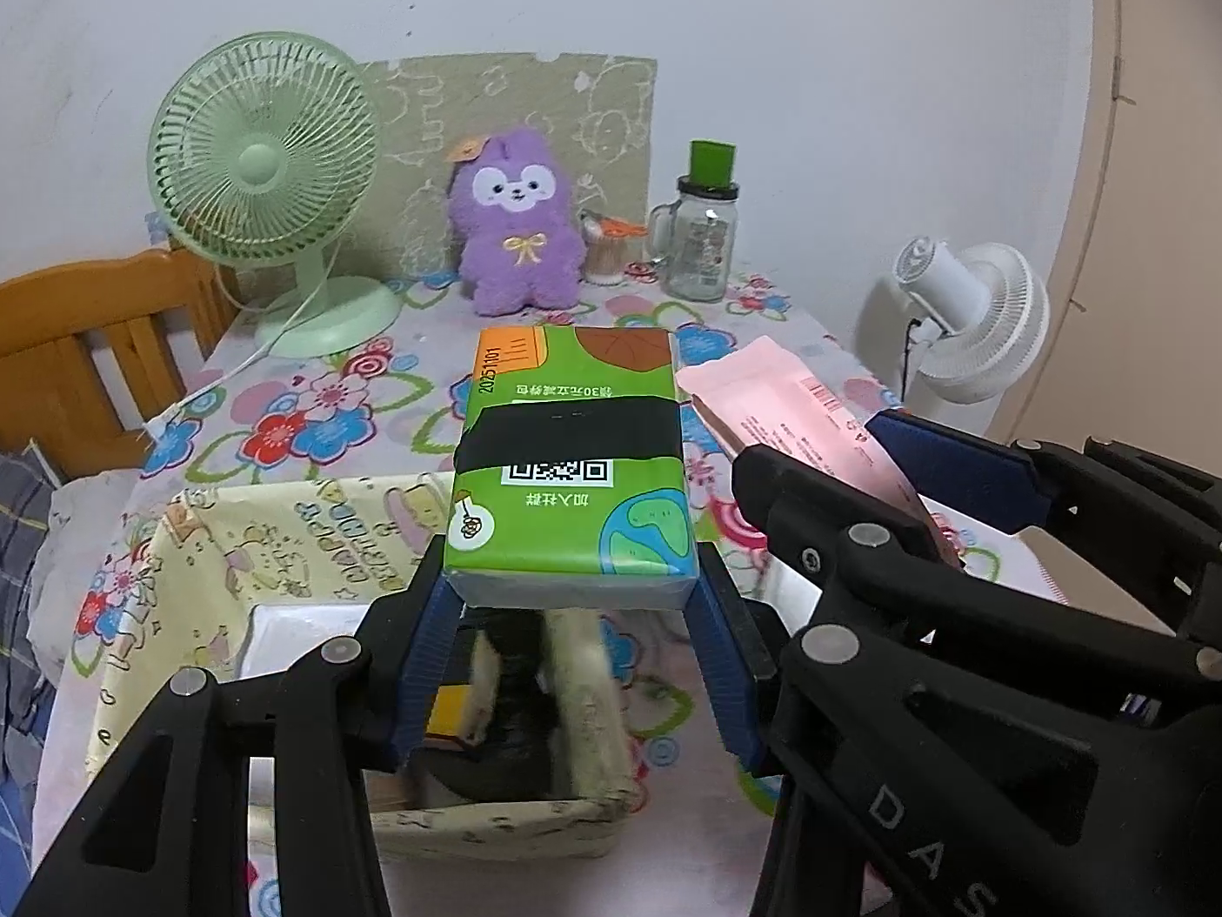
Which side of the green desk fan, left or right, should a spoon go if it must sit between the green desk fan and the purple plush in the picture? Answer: right
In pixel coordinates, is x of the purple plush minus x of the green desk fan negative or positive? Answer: positive
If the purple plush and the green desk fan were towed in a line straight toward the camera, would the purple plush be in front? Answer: no
